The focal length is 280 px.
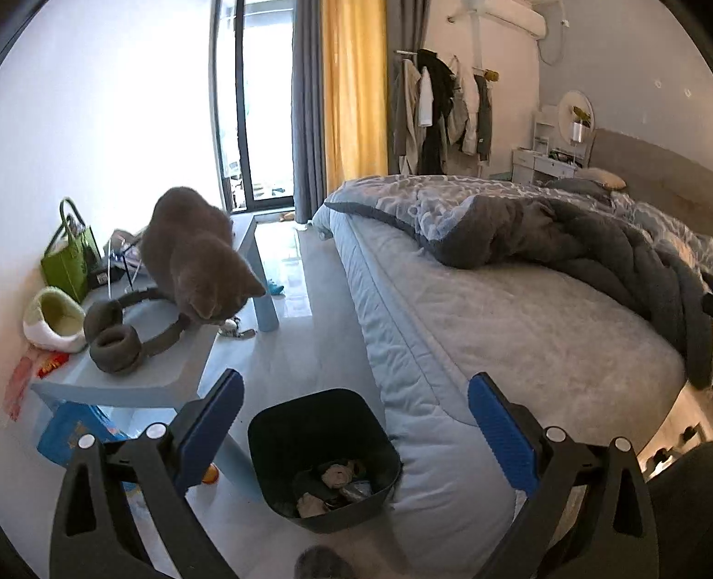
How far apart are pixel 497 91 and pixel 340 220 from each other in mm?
2133

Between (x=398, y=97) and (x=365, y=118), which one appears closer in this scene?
(x=398, y=97)

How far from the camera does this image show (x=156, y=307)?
41.2 cm

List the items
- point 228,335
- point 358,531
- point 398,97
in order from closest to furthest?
1. point 358,531
2. point 228,335
3. point 398,97

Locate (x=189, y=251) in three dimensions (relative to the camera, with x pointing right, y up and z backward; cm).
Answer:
(-21.0, 4.9, -31.0)

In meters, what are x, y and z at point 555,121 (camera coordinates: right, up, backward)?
(1.853, 1.572, -1.785)

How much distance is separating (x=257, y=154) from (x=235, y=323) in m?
1.659

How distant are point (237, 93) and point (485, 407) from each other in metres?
2.517

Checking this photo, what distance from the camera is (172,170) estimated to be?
4.147 ft

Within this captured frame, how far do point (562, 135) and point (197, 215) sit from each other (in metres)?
2.853

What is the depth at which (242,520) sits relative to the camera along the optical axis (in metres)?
0.454

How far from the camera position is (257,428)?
430 mm

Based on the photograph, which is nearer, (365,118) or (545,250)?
(545,250)

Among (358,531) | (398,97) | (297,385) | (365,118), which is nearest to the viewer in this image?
(358,531)

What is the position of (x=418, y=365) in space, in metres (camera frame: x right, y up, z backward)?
(0.092, -0.113, -0.405)

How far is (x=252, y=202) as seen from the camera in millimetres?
2280

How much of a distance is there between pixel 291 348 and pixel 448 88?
1.974 m

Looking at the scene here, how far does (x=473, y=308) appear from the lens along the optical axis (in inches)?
16.64

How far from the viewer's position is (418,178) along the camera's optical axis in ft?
3.779

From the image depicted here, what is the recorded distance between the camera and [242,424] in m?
0.704

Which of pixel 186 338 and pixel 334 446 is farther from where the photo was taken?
pixel 334 446

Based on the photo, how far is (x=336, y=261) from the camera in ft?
5.123

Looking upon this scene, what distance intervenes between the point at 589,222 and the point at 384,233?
21.48 inches
